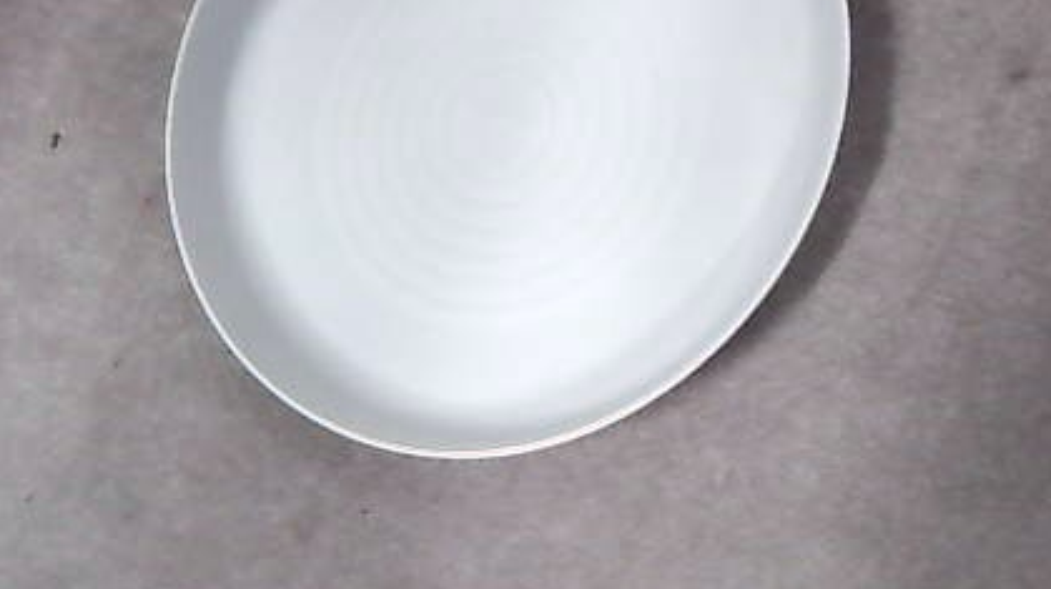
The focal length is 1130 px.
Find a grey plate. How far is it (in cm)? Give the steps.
Position in the image: (515, 124)
Edges: (166, 149), (836, 149)
Size in the image = 836 - 166 = 670 px
Physical size ≈ 18.2 cm
Depth = focal length · physical size / size in the image = 1130 · 18.2 / 670 = 30.7 cm
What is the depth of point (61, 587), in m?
0.34
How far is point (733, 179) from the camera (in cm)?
27.8
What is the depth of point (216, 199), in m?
0.32
